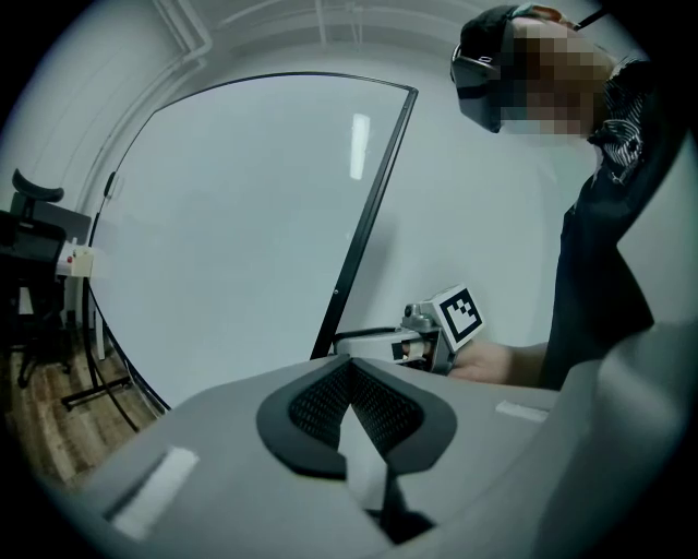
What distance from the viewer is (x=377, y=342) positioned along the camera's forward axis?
0.610 feet

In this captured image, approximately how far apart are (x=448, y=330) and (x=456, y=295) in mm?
47

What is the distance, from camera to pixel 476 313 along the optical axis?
0.580 ft

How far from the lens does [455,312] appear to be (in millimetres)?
177

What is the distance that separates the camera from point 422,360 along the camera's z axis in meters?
0.178

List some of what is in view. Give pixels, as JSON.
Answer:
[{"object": "black chair", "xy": [34, 239]}, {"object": "whiteboard", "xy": [241, 239]}]

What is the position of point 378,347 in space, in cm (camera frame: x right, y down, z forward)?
(3.3, 8.2, 18.4)

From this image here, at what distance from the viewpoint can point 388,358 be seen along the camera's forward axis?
18.0 centimetres

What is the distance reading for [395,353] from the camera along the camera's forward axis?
0.602 feet

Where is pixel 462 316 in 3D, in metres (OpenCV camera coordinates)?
(0.136, 0.046, 0.175)

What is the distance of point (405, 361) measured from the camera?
17.9cm

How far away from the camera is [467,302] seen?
181 mm
